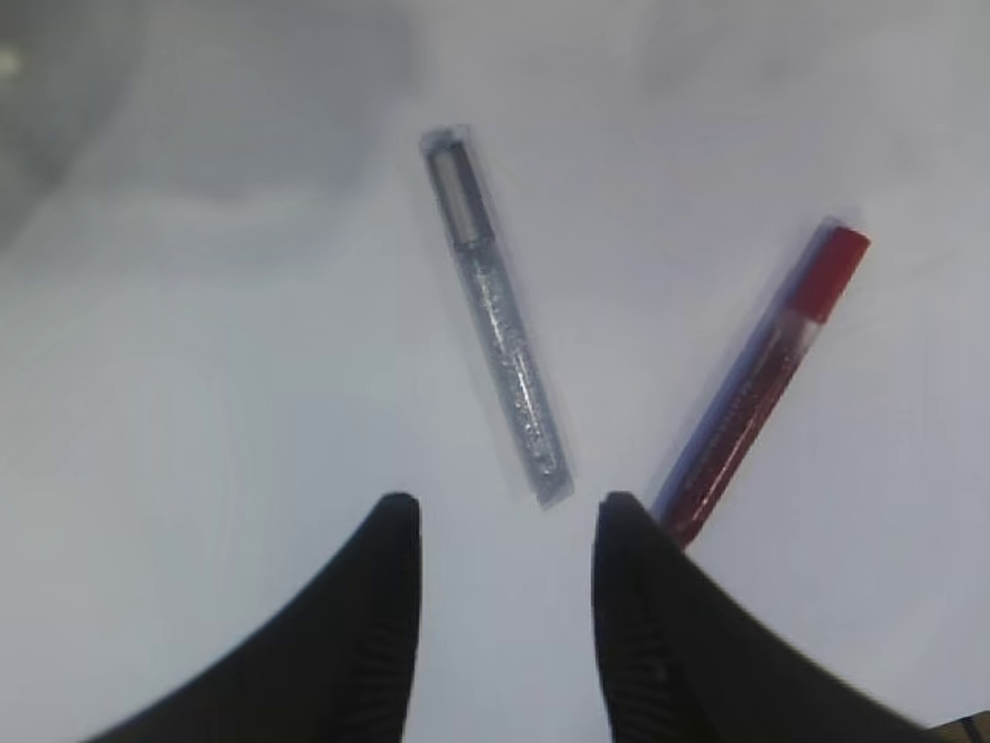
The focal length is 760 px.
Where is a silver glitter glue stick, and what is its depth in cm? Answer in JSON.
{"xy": [475, 251], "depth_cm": 24.4}
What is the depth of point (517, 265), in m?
0.252
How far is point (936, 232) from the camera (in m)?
0.274
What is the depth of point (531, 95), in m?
0.239
